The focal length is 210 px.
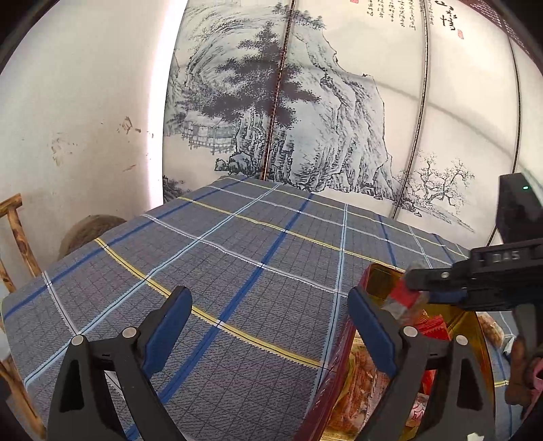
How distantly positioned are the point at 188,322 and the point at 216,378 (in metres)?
0.063

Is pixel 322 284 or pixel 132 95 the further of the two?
pixel 132 95

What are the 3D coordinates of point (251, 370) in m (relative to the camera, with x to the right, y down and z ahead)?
(-0.015, 0.115, 0.144)

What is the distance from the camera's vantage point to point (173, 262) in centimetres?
24.4

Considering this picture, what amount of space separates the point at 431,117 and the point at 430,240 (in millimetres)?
424

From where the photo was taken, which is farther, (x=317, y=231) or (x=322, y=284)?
(x=317, y=231)

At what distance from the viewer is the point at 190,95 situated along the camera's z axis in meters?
0.659

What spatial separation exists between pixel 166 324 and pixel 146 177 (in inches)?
39.58

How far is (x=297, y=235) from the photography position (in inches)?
14.32

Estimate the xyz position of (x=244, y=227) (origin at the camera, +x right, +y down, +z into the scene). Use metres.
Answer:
(-0.044, -0.006, 0.356)

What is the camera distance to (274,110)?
0.622 metres

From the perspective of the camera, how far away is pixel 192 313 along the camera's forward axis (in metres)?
0.184

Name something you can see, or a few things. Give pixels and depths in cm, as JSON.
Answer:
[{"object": "tin", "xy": [339, 366], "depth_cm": 10.9}]

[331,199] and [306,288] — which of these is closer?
[306,288]

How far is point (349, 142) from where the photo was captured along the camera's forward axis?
0.609m

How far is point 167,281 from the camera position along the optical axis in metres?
0.214

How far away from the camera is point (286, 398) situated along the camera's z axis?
4.88 inches

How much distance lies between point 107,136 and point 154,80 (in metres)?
0.327
